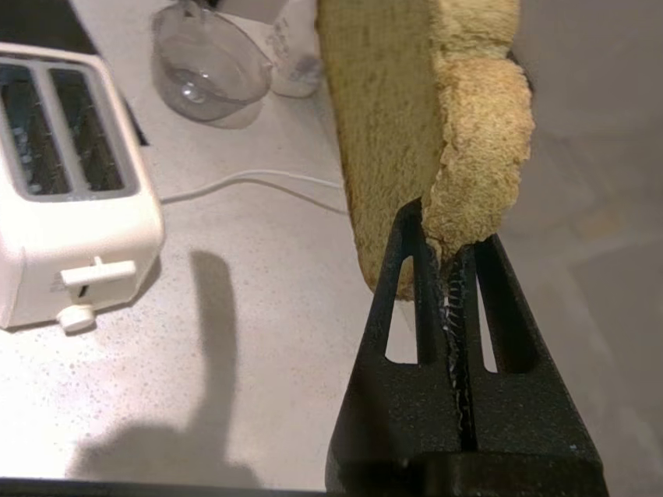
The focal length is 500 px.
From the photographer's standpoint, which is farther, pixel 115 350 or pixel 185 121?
pixel 185 121

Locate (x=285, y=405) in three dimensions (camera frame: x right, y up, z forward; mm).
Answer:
(-55, -190, 621)

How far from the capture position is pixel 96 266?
0.436m

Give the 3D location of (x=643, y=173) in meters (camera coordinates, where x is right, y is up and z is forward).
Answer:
(0.342, 0.083, 0.514)

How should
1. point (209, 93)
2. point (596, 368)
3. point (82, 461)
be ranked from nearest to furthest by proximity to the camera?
point (82, 461) → point (596, 368) → point (209, 93)

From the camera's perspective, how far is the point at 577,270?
58.3 cm

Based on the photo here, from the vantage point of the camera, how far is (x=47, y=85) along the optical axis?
1.507ft

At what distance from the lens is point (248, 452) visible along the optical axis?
57.3cm

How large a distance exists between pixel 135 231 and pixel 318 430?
0.335 metres

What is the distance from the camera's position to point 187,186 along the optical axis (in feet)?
2.244

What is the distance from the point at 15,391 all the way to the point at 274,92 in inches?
22.03

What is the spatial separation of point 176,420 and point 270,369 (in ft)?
0.409

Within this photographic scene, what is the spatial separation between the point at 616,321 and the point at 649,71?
0.283m

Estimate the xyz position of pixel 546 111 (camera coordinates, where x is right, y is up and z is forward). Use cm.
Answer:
(26.6, 17.0, 59.3)

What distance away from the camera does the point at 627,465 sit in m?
0.561

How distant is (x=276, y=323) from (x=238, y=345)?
6.2 cm

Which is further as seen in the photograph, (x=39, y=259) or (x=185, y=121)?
(x=185, y=121)

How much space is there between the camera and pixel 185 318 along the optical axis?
0.608 meters

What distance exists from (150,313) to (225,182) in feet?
0.715

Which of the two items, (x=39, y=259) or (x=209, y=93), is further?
(x=209, y=93)

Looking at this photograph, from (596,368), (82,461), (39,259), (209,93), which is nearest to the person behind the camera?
(39,259)

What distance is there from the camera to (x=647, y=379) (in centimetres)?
53.2

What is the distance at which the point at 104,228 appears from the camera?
1.411 ft
